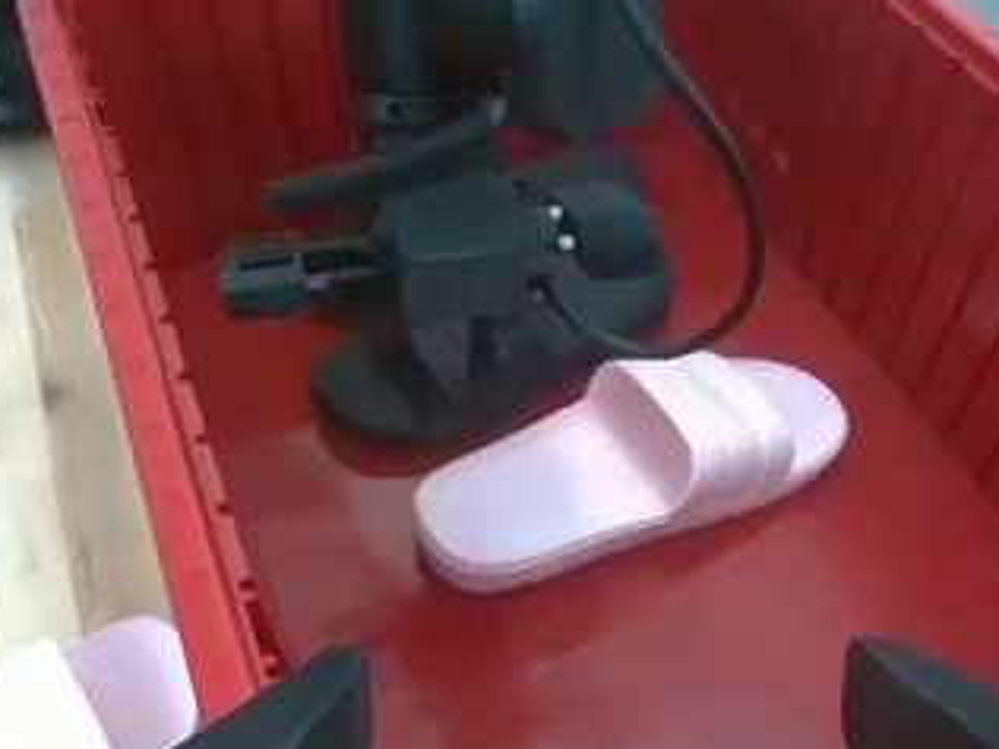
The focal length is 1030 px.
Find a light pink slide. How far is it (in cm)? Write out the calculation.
Pixel: (643, 466)
Endpoints: (598, 375), (654, 543)
Apparent size = sqrt((654 - 598)**2 + (543 - 375)**2) = 177 px
Actual size ~ 10.1 cm
Depth = focal length * actual size / apparent size = 1030 * 10.1 / 177 = 58.8 cm
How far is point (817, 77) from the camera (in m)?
0.608
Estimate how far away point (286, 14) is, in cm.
58.3
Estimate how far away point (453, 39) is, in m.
0.357
